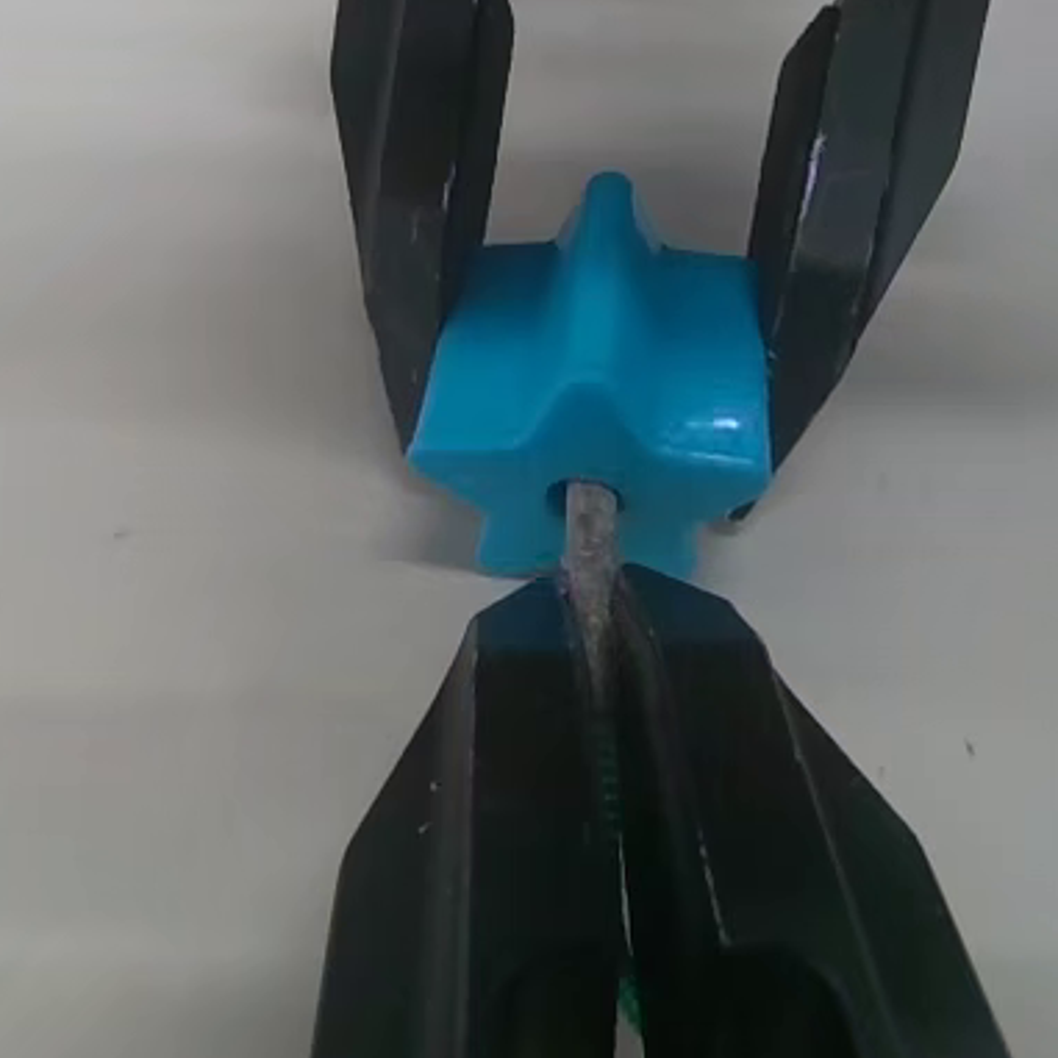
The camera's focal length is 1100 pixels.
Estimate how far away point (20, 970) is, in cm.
9.8
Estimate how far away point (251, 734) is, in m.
0.112
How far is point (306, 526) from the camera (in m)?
0.127
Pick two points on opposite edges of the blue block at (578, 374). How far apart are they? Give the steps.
True span ≈ 3.4 cm
Edge pixels: (429, 374), (770, 374)
Apparent span = 770 - 429 = 341 px
